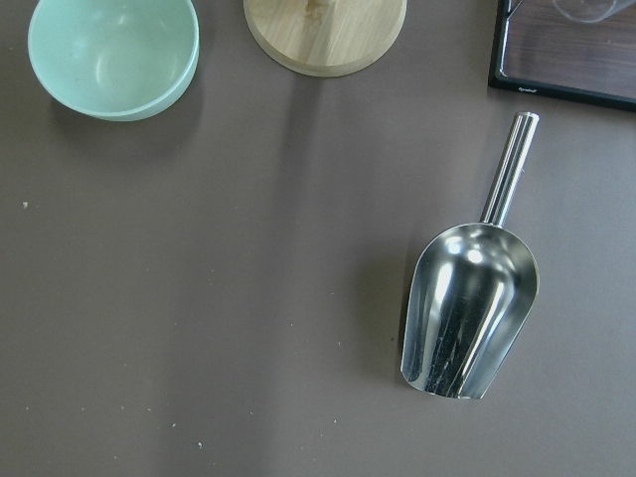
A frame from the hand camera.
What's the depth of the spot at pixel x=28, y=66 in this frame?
~41.7 cm.

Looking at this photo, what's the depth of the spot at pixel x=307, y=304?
~39.5 cm.

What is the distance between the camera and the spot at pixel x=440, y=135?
~41.6 cm.

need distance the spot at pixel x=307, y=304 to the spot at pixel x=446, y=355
~12.2 cm.

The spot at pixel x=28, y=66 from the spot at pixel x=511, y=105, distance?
~44.2 cm.

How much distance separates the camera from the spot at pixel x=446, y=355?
~37.6 cm.

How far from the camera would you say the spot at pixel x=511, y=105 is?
~42.0 cm.

